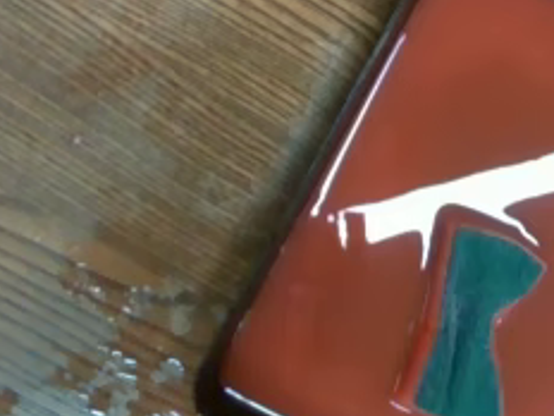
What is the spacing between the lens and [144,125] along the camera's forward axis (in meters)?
0.386

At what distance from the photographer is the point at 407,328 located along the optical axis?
1.248 ft

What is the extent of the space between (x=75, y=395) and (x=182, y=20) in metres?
0.187

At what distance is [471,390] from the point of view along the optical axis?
0.380 metres

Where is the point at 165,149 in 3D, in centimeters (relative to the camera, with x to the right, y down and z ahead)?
(-5.1, -2.8, 38.6)

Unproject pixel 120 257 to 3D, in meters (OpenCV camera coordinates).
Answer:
(-0.073, 0.024, 0.388)

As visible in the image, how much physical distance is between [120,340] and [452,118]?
193 millimetres

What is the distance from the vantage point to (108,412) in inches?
15.40

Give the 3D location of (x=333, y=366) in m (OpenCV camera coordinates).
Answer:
(0.028, 0.078, 0.382)

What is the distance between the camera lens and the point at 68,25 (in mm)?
385

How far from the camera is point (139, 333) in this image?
38.9 cm

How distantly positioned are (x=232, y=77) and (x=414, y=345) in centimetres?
15.8

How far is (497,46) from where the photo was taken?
0.372 m

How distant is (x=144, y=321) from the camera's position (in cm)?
38.9

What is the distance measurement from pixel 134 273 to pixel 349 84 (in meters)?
0.138

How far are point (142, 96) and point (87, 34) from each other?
38mm

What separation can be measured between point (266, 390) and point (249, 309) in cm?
4.1

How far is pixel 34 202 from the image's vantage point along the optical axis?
388 mm
